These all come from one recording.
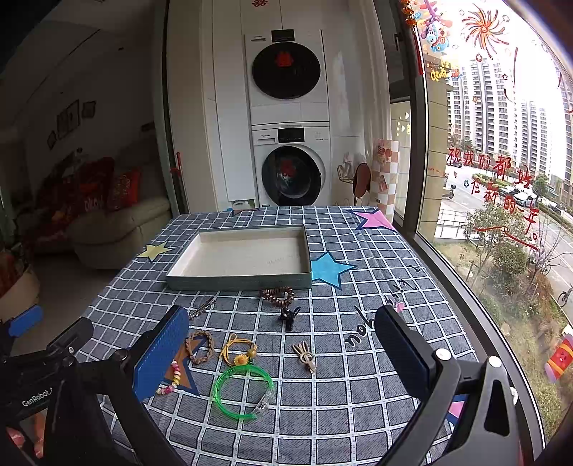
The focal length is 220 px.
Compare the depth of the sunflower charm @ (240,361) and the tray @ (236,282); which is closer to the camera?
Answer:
the sunflower charm
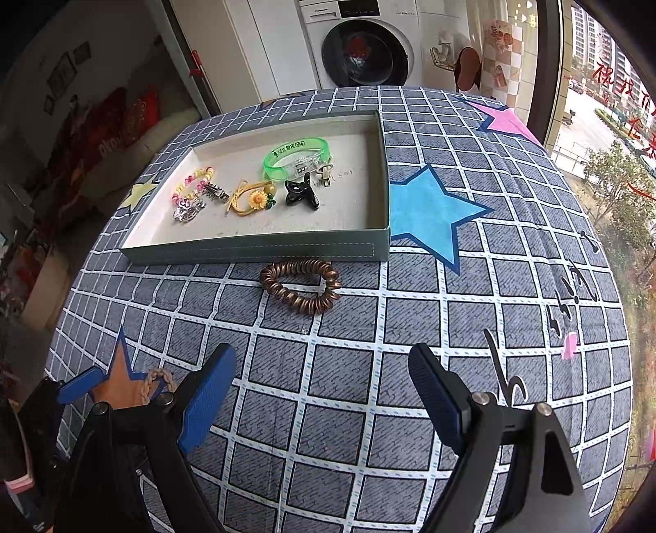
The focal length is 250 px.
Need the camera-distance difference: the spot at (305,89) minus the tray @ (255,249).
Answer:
~99.9 cm
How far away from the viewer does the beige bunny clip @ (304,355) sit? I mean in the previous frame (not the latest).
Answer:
~27.3 cm
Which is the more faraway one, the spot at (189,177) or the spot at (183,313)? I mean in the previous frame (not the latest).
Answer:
the spot at (189,177)
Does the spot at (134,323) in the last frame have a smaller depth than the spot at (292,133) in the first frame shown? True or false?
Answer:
true
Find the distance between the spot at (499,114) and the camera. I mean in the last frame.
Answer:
~28.9 cm
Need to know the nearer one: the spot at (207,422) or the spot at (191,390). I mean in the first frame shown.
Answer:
the spot at (207,422)
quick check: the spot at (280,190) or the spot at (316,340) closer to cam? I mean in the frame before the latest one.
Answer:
the spot at (316,340)
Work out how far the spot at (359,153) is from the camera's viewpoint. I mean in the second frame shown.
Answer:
~26.0 cm
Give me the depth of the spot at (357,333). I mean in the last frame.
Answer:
~16.1 cm
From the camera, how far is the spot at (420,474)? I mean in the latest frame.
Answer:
~10.6 cm
